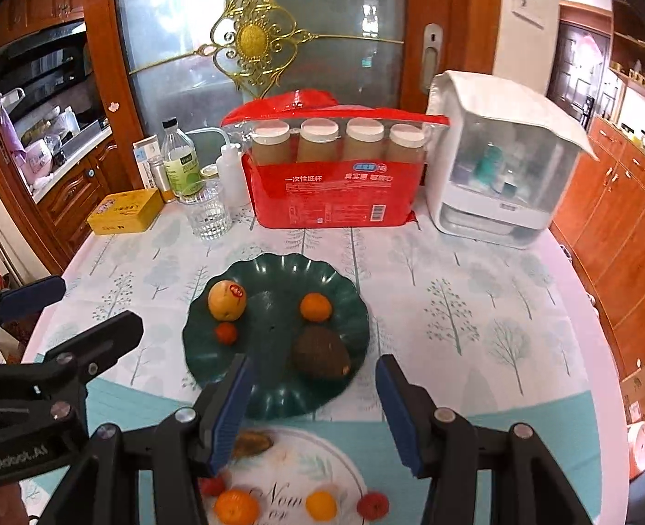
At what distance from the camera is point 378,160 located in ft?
1.290

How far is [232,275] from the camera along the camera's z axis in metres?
0.400

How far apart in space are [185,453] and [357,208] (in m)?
0.446

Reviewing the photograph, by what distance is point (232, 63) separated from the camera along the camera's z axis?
459 mm

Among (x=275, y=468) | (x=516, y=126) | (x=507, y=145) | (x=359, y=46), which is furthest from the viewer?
(x=359, y=46)

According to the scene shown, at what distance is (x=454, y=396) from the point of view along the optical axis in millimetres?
296

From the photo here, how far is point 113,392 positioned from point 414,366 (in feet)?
1.370

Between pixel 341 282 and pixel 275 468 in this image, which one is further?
pixel 341 282

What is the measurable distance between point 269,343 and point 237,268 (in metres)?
0.127

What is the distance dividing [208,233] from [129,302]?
19.1 centimetres

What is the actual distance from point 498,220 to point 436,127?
203mm

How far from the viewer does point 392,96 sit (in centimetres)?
51.4

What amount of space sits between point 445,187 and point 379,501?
1.468 feet

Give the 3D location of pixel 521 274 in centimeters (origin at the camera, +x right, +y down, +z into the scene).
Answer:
(37.6, 1.4, 43.4)

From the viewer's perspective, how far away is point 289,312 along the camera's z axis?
0.375 meters

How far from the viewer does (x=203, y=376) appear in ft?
0.963

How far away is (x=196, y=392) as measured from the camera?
0.299m

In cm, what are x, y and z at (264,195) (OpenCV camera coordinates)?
(-9.2, -10.8, 43.8)

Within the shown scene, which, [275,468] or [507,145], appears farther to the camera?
[507,145]

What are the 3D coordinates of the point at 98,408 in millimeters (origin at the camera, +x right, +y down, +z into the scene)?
(-316, 197, 262)

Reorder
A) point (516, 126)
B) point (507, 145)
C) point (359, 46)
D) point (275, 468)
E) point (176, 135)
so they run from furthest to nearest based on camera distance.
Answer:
1. point (176, 135)
2. point (359, 46)
3. point (507, 145)
4. point (516, 126)
5. point (275, 468)

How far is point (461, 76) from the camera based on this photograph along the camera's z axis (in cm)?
31.6

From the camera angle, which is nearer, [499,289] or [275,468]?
[275,468]
